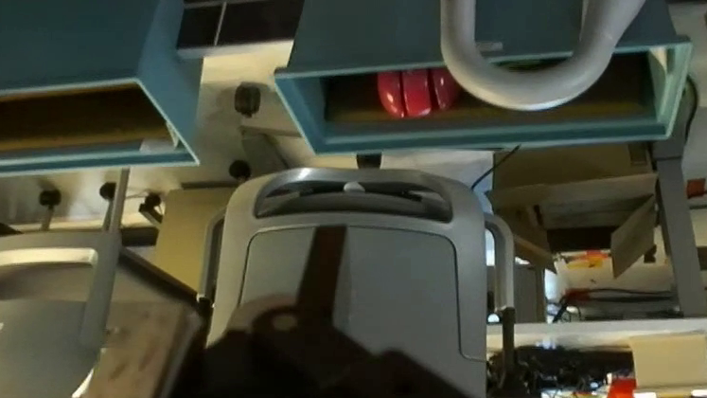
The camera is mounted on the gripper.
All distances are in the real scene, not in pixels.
As the crow flies, the spot at (657, 193) to the spot at (623, 196) is 0.3 feet.
Of the two, the spot at (623, 196) and the spot at (457, 228), the one nearest the camera is the spot at (457, 228).
The photo places the spot at (246, 269) at a depth of 4.0 feet.
Depth-wise, of the spot at (657, 193) and the spot at (27, 344), the nearer is the spot at (27, 344).
